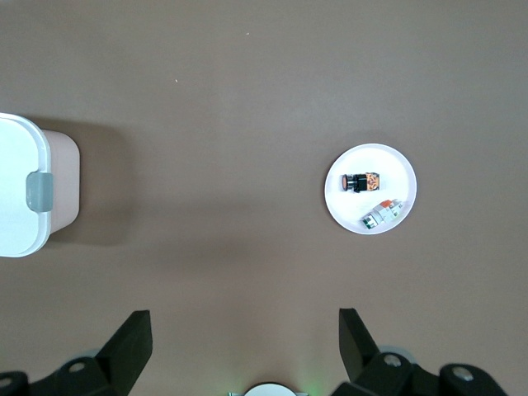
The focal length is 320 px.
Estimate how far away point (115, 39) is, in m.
0.626
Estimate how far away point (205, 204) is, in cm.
67.2
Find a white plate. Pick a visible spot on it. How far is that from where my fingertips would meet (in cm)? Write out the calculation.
Where the fingertips would meet: pixel (244, 315), depth ≈ 16.4 cm
White plate: pixel (346, 206), depth ≈ 65.9 cm
Forward = object depth - fingertip depth = 65.9 - 16.4 = 49.5 cm
Right of the fingertips ≈ 17.8 cm
Down from the fingertips ≈ -4.5 cm
Straight-line distance = √(forward² + right² + down²) = √(49.5² + 17.8² + (-4.5)²) = 52.8 cm
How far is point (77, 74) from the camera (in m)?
0.638
